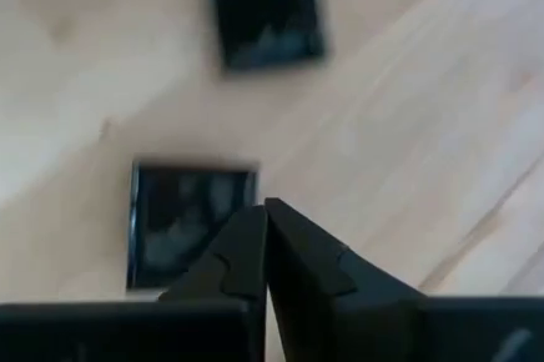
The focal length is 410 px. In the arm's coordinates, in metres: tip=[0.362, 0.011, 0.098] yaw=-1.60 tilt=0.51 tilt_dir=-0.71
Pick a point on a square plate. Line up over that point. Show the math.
Square plate: pixel (181, 219)
Spot straight below the gripper: (182, 189)
Offset right in the image: about 0.000 m
Offset up in the image: about -0.014 m
Image right, in the arm's axes = (cos(yaw), sin(yaw)) = (cos(-1.60), sin(-1.60)) = (-0.029, -1.000)
Image up, in the arm's axes = (-sin(yaw), cos(yaw)) = (1.000, -0.029)
Move = offset right * image right + offset up * image up = 0.000 * (-0.029, -1.000) + (-0.014) * (1.000, -0.029) = (-0.014, 0.000) m
Goal = tip + move = (0.362, 0.011) + (-0.014, 0.000) = (0.348, 0.011) m
Distance to move = sqrt((-0.014)^2 + 0.000^2) = 0.014 m
Lined up to begin with (within 0.02 m)? 0.014 < 0.02, so yes
